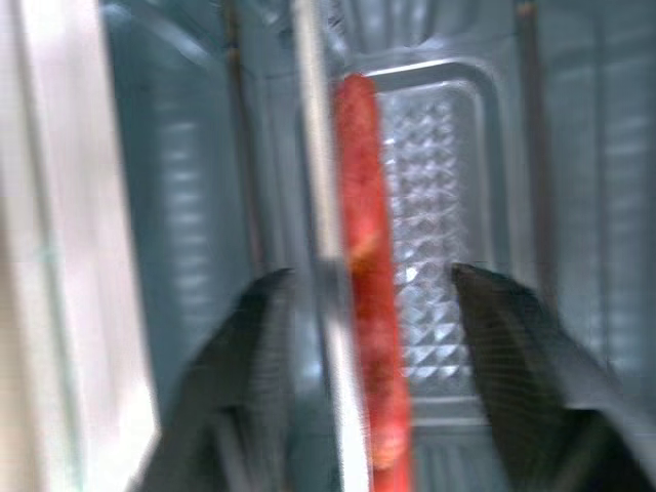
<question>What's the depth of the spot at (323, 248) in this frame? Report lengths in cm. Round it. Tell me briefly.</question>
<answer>Around 9 cm.</answer>
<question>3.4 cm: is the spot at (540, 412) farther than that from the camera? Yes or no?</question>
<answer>Yes</answer>
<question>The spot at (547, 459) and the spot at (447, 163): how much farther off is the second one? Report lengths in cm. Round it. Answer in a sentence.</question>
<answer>It's 26 cm farther away.</answer>
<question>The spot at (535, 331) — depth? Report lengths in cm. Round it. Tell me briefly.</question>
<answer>Somewhere near 7 cm.</answer>
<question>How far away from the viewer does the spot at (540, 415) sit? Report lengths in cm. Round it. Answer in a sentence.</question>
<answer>The spot at (540, 415) sits about 6 cm away.</answer>
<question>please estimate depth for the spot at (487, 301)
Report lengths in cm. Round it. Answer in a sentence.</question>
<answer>I'd estimate 8 cm.</answer>
